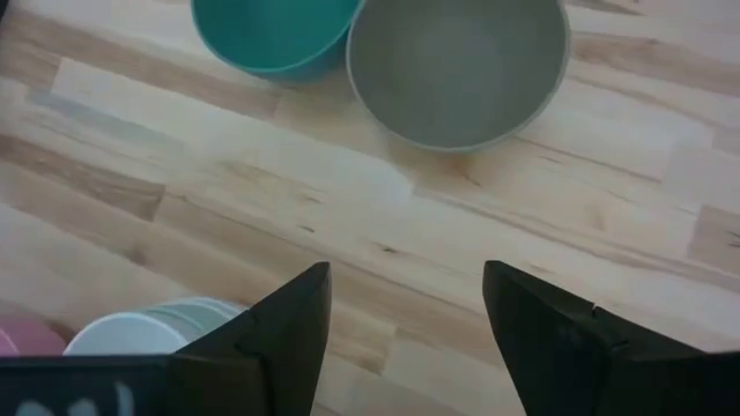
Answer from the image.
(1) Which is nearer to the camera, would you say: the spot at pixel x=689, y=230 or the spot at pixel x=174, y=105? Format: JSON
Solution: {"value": "spot at pixel x=689, y=230"}
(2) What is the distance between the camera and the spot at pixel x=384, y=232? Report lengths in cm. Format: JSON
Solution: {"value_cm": 32.8}
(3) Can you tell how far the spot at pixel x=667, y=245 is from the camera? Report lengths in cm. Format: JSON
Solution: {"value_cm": 28.6}
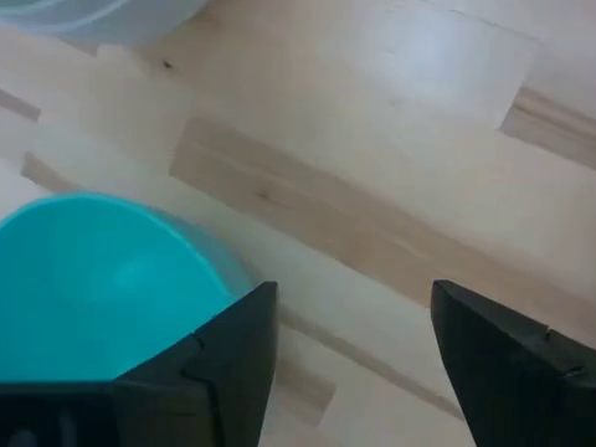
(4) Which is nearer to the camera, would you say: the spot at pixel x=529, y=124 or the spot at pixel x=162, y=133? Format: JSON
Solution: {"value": "spot at pixel x=529, y=124"}
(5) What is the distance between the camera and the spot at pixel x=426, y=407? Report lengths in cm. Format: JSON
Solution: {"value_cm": 19.8}
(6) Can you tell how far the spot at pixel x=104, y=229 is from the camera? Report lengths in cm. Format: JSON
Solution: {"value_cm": 19.6}
